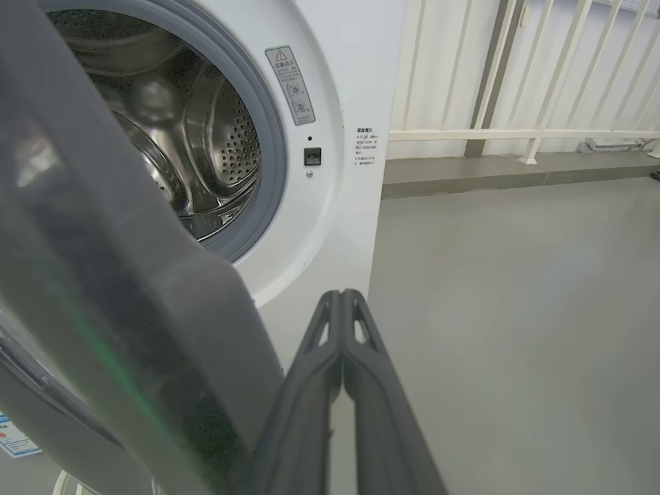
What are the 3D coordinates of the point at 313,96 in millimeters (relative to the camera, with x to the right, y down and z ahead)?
(-17, -160, 357)

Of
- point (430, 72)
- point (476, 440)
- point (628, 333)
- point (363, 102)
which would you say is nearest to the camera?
point (363, 102)

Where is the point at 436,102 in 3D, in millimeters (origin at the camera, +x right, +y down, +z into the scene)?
(427, -581, 1321)

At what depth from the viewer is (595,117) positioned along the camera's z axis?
4.642 ft

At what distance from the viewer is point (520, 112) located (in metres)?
1.374

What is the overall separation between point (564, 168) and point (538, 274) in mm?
776

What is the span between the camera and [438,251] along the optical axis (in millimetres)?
1029

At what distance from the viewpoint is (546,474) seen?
515 mm

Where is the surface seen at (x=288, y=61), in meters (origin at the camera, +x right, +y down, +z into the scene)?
(-0.041, -0.183, 0.330)

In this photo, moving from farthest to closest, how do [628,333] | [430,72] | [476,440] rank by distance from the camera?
[430,72], [628,333], [476,440]

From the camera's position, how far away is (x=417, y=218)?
1200 millimetres

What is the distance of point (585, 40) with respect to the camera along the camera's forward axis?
1.209m

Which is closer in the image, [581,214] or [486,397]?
[486,397]

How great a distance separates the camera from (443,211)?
1.242 metres

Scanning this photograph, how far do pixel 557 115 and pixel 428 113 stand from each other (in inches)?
23.49

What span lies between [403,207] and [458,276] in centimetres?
41.1

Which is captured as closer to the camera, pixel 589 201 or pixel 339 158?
pixel 339 158

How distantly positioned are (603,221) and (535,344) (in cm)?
82.2

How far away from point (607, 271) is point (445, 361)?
67.4 cm

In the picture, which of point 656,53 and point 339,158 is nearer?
point 339,158

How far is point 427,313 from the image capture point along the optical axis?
0.803 metres

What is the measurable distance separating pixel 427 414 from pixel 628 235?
1107mm

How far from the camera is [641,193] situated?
1445 mm
